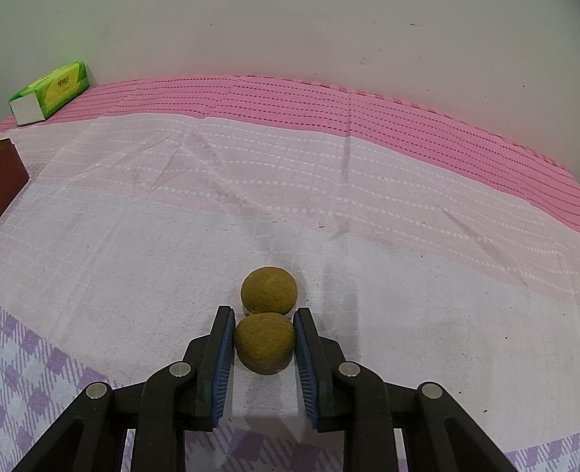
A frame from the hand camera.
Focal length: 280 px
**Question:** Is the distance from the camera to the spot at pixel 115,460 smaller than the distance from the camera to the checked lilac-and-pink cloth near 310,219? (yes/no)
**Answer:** Yes.

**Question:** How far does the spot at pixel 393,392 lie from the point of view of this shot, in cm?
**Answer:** 7.2

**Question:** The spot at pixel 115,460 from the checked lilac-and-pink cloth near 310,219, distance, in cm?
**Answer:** 15.6

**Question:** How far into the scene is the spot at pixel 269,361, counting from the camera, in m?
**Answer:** 0.101

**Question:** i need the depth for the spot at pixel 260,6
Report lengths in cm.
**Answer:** 27.7

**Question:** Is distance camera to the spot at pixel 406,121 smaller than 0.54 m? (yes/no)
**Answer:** Yes.

